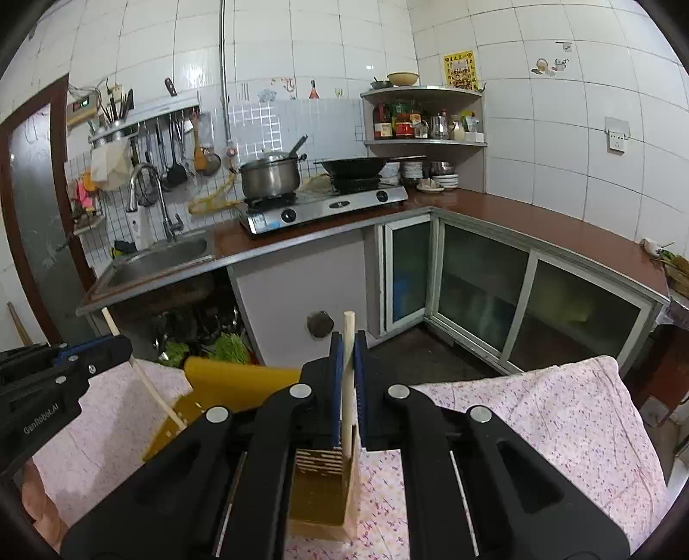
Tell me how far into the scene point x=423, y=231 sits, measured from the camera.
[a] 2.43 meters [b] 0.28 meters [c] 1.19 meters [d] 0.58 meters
c

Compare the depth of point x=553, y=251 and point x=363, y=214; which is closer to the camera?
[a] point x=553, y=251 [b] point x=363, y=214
a

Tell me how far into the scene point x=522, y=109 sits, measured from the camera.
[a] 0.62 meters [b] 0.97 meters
b

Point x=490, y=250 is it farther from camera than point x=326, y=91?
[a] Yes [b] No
b

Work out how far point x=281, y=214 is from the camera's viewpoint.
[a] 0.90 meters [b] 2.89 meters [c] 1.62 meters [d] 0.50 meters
a

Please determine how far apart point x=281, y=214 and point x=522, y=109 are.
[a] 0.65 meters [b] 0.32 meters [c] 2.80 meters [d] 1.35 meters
d

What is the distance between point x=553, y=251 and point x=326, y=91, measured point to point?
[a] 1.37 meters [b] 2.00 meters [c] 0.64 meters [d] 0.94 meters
a

